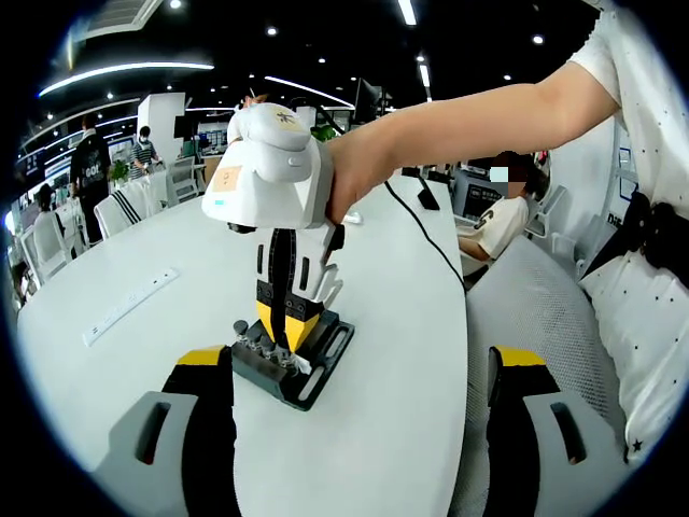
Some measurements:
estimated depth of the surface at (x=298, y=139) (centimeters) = 10
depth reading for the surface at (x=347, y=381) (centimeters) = 24
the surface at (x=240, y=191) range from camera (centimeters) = 10
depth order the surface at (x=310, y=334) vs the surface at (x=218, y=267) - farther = surface at (x=218, y=267)
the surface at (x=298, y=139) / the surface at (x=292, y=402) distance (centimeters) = 25
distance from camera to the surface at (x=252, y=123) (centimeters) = 9
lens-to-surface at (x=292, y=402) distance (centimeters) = 20
